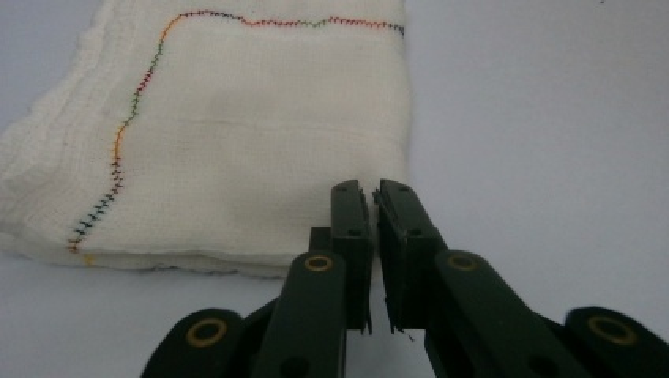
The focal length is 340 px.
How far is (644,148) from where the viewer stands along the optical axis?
0.149 metres

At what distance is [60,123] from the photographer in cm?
11.1

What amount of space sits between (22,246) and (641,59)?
28.0cm

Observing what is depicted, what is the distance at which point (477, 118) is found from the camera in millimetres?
152

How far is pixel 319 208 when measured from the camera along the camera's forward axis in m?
0.101

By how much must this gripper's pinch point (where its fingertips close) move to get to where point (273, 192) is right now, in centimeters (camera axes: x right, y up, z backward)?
(-2.8, 0.6, 1.1)

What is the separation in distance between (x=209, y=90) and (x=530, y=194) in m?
0.137

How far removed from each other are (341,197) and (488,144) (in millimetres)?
87

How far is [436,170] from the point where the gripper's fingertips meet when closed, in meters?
0.044

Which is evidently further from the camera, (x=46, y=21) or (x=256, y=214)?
(x=46, y=21)

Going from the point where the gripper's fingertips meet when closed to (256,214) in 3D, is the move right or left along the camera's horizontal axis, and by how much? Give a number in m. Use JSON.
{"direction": "left", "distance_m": 0.032}

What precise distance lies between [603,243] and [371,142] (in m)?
0.098

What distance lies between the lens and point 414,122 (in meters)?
0.150

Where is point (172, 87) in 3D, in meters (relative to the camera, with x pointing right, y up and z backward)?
(-0.067, 0.042, -0.140)

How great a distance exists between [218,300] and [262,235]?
0.114ft

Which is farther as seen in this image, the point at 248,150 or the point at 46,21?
the point at 46,21

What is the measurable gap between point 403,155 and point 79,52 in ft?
0.471

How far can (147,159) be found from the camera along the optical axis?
0.127 m

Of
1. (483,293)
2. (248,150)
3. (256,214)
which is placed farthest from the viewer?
(248,150)

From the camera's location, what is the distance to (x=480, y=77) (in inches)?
6.39

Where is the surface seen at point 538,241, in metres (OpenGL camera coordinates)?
(0.077, -0.020, -0.128)

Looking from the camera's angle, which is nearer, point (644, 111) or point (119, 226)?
point (119, 226)

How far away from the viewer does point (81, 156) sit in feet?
0.349

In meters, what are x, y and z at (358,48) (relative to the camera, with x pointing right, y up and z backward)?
(0.010, 0.061, -0.147)

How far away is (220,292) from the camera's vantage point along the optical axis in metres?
0.116

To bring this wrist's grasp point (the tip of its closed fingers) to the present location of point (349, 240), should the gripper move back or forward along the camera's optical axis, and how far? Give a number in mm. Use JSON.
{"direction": "back", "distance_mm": 37}

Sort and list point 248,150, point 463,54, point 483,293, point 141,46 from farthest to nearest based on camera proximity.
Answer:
point 463,54 > point 141,46 > point 248,150 > point 483,293
